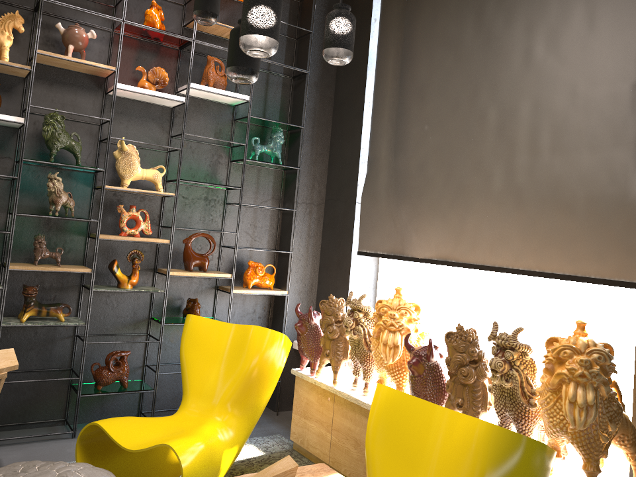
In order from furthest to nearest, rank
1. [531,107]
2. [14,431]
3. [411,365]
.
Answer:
[14,431]
[531,107]
[411,365]

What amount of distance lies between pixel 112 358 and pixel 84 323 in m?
0.33

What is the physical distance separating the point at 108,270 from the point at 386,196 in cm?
204

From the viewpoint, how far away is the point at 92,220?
3.83 m

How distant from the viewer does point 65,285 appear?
4.02 m

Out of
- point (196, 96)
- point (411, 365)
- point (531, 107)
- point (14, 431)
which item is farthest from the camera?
point (196, 96)

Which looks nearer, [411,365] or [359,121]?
[411,365]

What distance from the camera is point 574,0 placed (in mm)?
3061

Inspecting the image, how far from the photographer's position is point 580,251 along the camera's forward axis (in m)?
2.97

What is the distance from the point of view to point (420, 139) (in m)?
3.97

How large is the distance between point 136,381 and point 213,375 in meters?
1.20

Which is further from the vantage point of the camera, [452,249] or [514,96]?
[452,249]

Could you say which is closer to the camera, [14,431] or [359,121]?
[14,431]

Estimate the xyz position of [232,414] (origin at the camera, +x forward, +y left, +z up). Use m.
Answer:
(3.24, 0.46, -0.94)

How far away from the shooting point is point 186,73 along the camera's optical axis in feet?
14.4

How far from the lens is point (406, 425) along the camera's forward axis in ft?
6.89

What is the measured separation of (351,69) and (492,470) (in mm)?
3613

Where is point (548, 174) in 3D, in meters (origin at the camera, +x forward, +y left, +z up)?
(3.14, -1.25, 0.35)

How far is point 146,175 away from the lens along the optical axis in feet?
13.4

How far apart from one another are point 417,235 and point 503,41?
135 centimetres

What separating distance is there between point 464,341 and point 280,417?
7.67 ft

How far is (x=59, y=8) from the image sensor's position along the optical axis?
3.88m

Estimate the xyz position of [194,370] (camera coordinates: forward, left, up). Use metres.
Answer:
(3.38, 0.70, -0.74)
